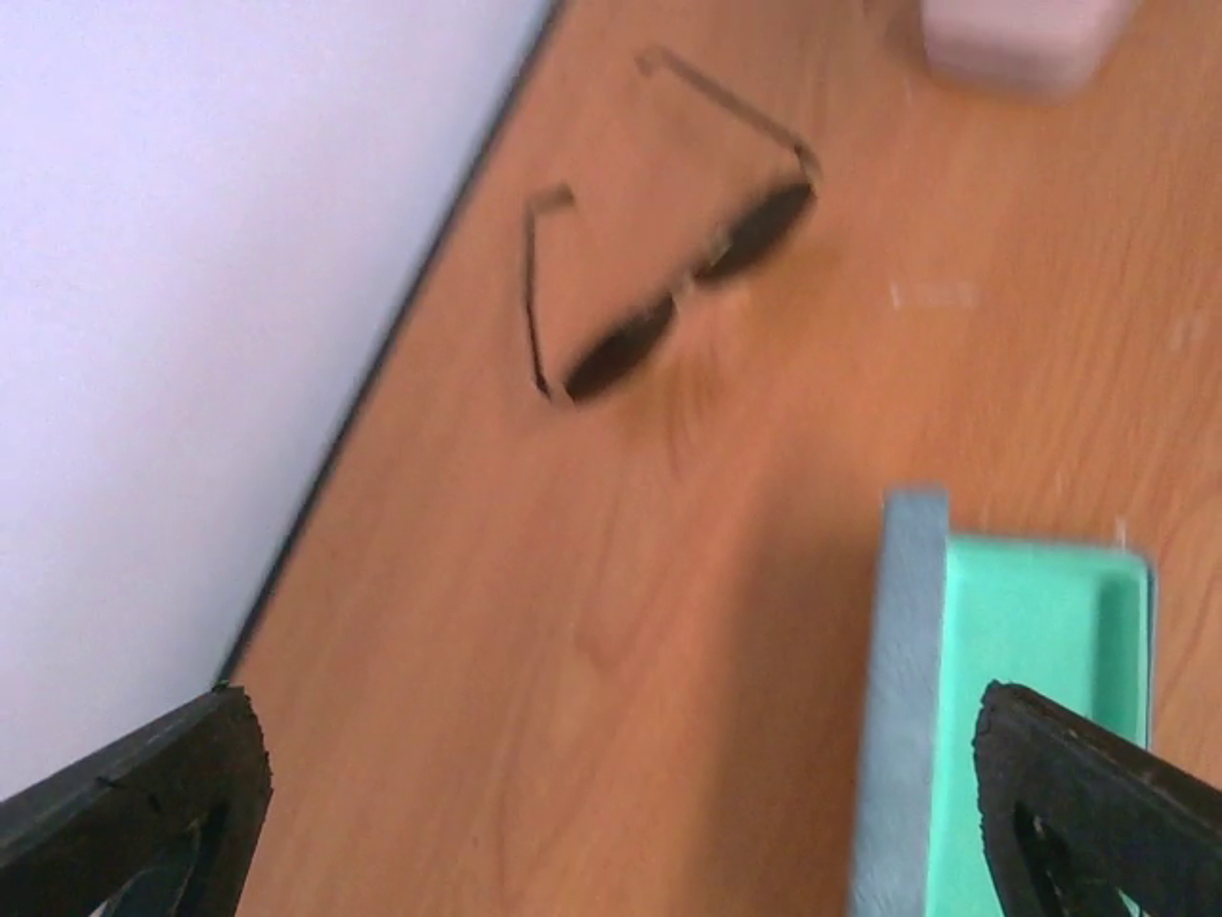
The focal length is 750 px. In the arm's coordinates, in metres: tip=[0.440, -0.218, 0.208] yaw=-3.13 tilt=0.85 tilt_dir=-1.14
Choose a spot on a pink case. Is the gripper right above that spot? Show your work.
Pink case: at (1045, 46)
Where the gripper would land: (859, 719)
Offset right in the image ≈ 0.099 m
Offset up in the image ≈ 0.242 m
Image right, in the arm's axes = (cos(yaw), sin(yaw)) = (cos(-3.13), sin(-3.13)) = (-1.000, -0.012)
Image up, in the arm's axes = (-sin(yaw), cos(yaw)) = (0.012, -1.000)
Move = offset right × image right + offset up × image up = 0.099 × (-1.000, -0.012) + 0.242 × (0.012, -1.000) = (-0.096, -0.243) m
New position = tip + move = (0.440, -0.218) + (-0.096, -0.243) = (0.344, -0.461) m
Length of the move = √((-0.096)² + (-0.243)²) = 0.261 m
Lined up (within 0.02 m)? 0.261 ≥ 0.02, so no
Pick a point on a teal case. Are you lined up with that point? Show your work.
Teal case: at (1054, 619)
Where the gripper would land: (859, 719)
Offset right in the image ≈ 0.067 m
Offset up in the image ≈ 0.031 m
Image right, in the arm's axes = (cos(yaw), sin(yaw)) = (cos(-3.13), sin(-3.13)) = (-1.000, -0.012)
Image up, in the arm's axes = (-sin(yaw), cos(yaw)) = (0.012, -1.000)
Move = offset right × image right + offset up × image up = 0.067 × (-1.000, -0.012) + 0.031 × (0.012, -1.000) = (-0.067, -0.032) m
New position = tip + move = (0.440, -0.218) + (-0.067, -0.032) = (0.373, -0.250) m
Length of the move = √((-0.067)² + (-0.032)²) = 0.074 m
Lined up (within 0.02 m)? 0.074 ≥ 0.02, so no
